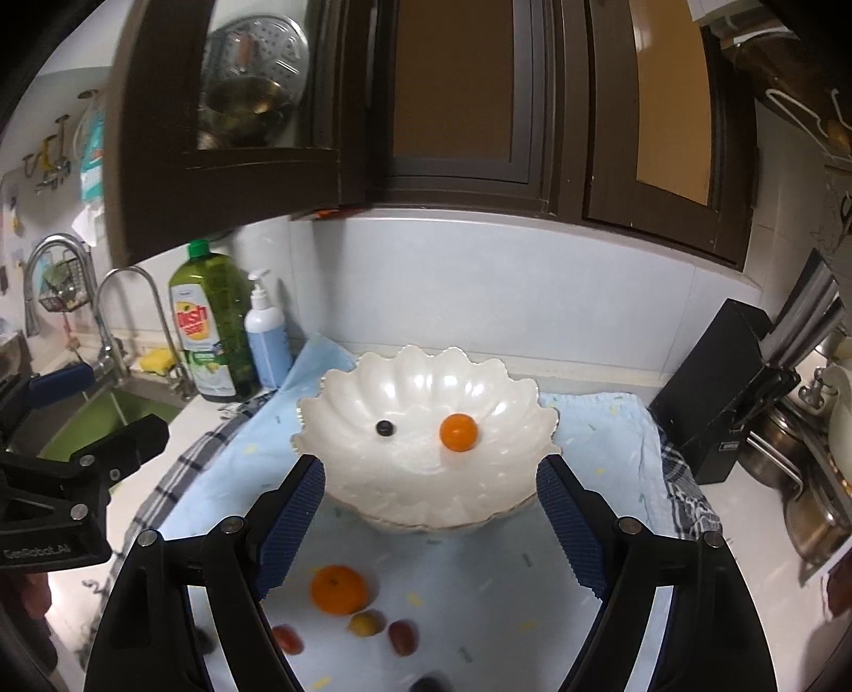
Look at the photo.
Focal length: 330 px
the red grape near [402, 636] distance to camera (millimeters): 190
Euclidean distance the blueberry near [385, 427] to the small yellow fruit near [366, 623] (millimeters): 235
the small orange fruit near [458, 433] measured width (millimeters): 46
